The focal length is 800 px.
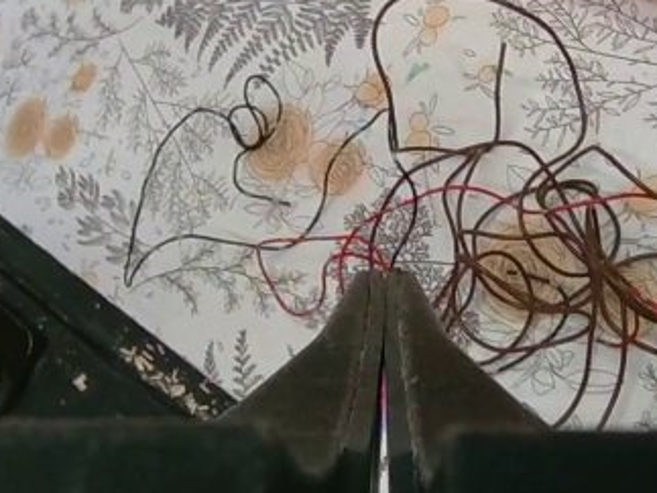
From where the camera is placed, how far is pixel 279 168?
39.1 centimetres

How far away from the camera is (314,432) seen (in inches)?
3.10

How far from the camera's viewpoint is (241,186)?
402mm

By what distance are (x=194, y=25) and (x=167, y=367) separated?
0.191m

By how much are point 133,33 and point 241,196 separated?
0.500 feet

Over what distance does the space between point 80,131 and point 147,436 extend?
19.03 inches

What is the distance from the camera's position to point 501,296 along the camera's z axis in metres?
0.301

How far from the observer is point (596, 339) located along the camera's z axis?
28.2 cm

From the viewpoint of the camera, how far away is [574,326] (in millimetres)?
289

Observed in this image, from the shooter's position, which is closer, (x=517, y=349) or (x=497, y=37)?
(x=517, y=349)

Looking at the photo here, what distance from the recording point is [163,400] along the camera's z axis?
40.9 cm

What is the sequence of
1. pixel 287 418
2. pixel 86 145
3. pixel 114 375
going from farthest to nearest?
1. pixel 86 145
2. pixel 114 375
3. pixel 287 418

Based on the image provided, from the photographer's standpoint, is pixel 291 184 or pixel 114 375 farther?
pixel 114 375

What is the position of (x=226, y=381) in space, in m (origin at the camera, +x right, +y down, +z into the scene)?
(-0.046, 0.062, 0.378)

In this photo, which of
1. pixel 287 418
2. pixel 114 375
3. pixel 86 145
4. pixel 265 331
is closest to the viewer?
pixel 287 418

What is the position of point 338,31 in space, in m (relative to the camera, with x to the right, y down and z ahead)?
(0.005, -0.106, 0.390)

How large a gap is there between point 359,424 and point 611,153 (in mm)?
245

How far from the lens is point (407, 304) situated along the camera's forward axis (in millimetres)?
123

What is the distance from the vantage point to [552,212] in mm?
300

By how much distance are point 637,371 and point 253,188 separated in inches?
8.02

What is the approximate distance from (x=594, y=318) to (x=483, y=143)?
0.089 meters

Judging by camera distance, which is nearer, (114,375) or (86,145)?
(114,375)

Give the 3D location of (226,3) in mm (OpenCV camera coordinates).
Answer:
(-56, -136, 442)
